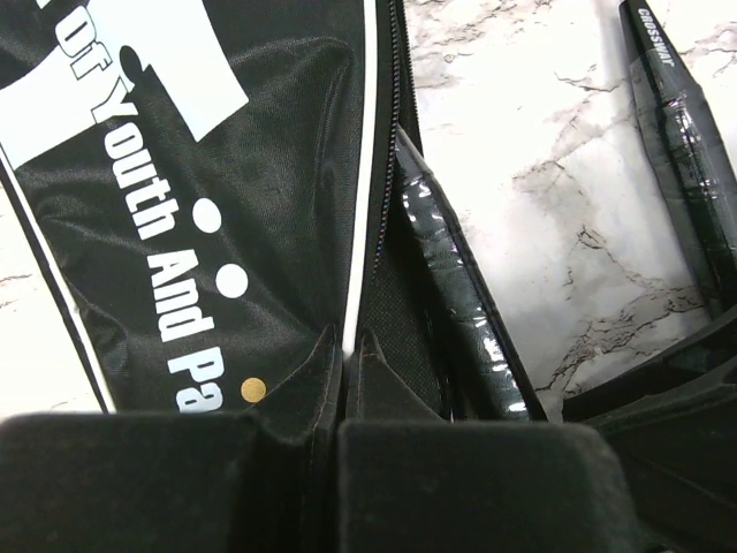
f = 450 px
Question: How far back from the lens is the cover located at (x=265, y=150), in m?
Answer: 0.175 m.

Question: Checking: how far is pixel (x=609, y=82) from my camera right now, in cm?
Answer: 20.4 cm.

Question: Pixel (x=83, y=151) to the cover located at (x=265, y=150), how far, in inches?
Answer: 3.0 in.

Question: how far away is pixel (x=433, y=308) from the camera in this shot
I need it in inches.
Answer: 7.3 in.

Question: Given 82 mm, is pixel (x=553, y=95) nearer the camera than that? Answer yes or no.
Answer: No.

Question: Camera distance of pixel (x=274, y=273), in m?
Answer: 0.174 m.

